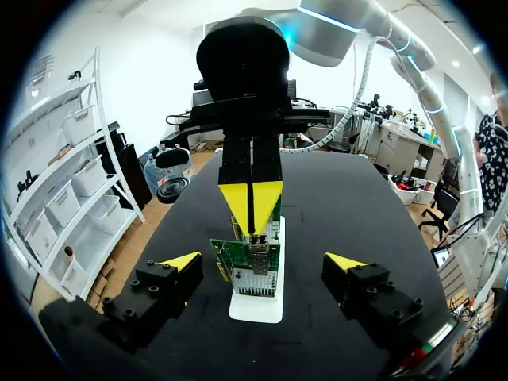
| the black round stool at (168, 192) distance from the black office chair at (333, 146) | 191 cm |
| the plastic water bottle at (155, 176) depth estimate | 166 cm |
